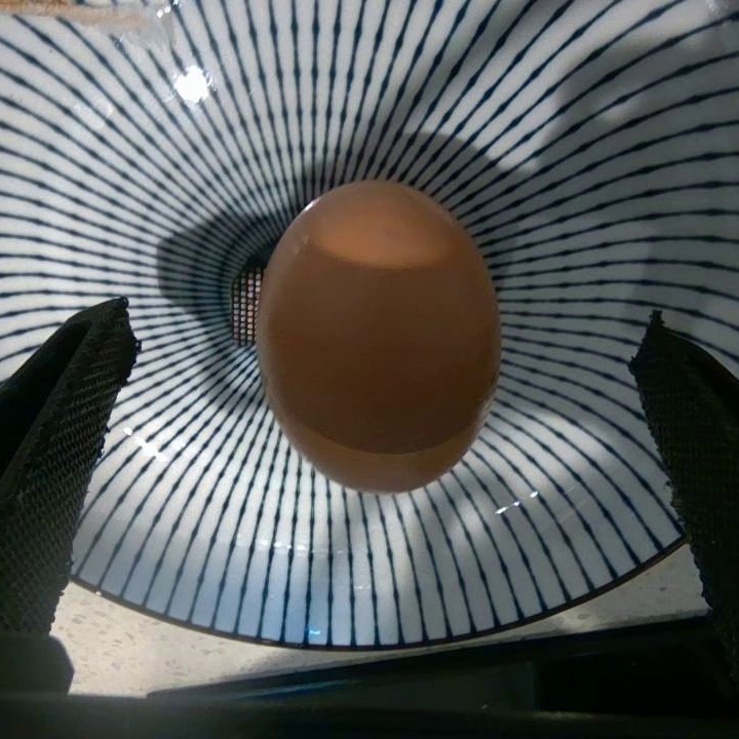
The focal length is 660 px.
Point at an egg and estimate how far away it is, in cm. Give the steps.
Pixel: (378, 335)
Endpoints: (347, 185), (411, 489)
Span in pixels = √((411 − 347)² + (489 − 185)²) = 311 px
Physical span ≈ 5.3 cm
Distance from the camera = focal length × physical span / span in pixels = 660 × 5.3 / 311 = 11.2 cm
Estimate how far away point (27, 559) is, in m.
0.081
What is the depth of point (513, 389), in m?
0.148
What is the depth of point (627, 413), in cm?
14.5
